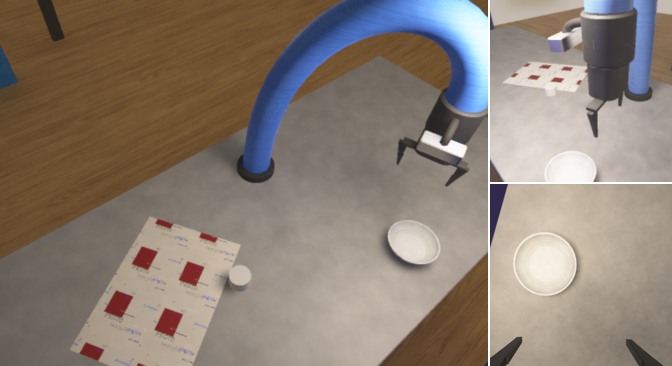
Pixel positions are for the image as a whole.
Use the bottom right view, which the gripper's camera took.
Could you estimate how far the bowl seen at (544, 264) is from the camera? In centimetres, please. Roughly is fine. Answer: 26 cm.
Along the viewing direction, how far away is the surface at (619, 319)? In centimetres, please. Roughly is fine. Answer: 29 cm.
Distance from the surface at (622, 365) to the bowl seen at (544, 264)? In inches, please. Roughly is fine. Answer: 10 in.
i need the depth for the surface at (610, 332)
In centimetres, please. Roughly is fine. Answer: 29 cm.
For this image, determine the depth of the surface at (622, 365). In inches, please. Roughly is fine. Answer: 12 in.
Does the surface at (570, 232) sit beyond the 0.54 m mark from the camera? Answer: No.
